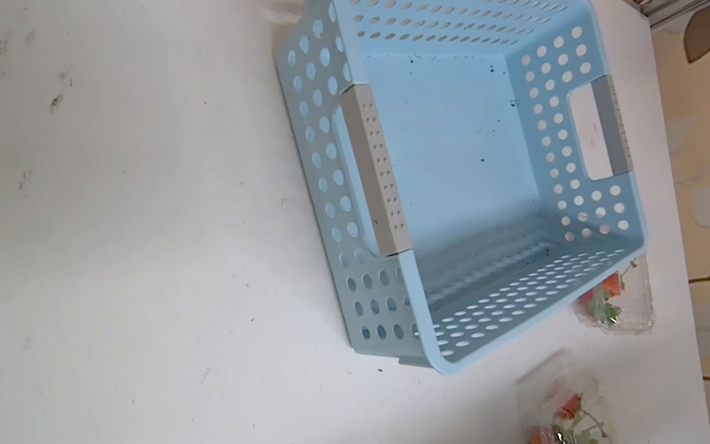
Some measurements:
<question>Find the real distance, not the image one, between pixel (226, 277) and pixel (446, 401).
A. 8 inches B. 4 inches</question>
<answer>A. 8 inches</answer>
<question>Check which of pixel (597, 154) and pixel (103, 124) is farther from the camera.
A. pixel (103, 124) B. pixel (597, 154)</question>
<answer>B. pixel (597, 154)</answer>
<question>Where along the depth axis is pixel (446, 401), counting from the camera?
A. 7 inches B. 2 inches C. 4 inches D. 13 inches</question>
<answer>D. 13 inches</answer>
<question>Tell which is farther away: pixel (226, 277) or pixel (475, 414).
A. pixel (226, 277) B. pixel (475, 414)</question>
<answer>B. pixel (475, 414)</answer>
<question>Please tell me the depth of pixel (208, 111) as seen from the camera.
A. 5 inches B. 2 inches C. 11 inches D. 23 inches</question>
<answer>C. 11 inches</answer>
